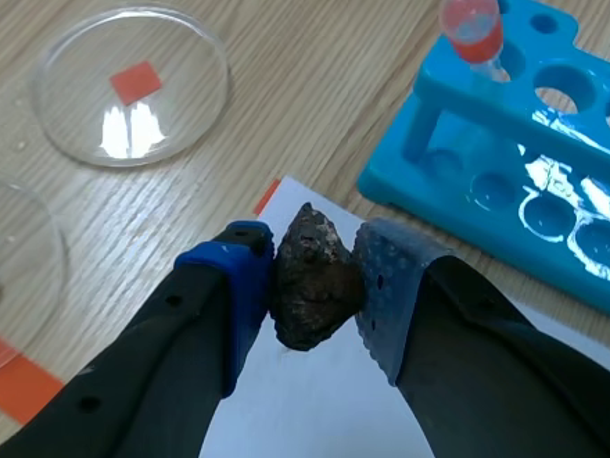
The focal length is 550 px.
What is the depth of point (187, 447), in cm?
10.0
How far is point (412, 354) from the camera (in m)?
0.117
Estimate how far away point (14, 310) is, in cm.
21.2
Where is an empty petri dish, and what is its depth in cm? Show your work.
Position in the image: (131, 85)
Edges: (44, 129), (219, 42)
Size in pixels = sqrt((219 - 44)^2 + (129 - 42)^2) = 195 px
True size ≈ 9.3 cm
Distance = focal length * true size / size in pixels = 550 * 9.3 / 195 = 26.2 cm
